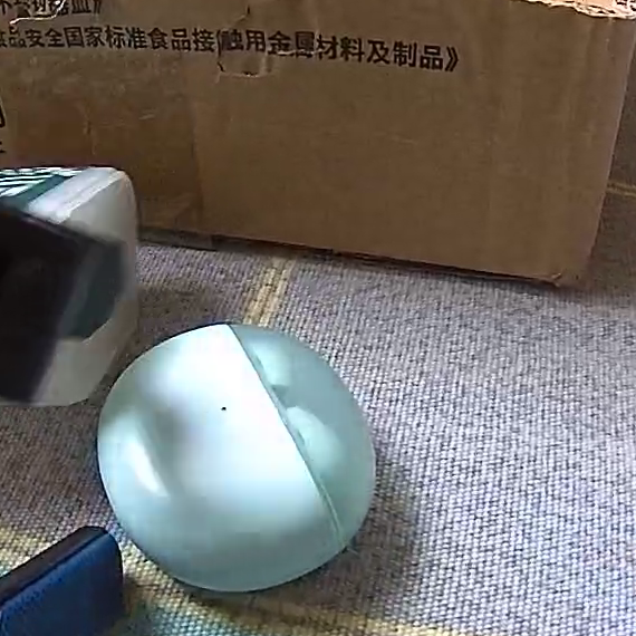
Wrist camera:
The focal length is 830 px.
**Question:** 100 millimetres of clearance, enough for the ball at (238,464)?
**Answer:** yes

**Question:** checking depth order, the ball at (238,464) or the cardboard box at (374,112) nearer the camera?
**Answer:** The ball is closer to the camera.

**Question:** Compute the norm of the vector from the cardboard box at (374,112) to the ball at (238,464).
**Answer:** Best guess: 8.4 centimetres.

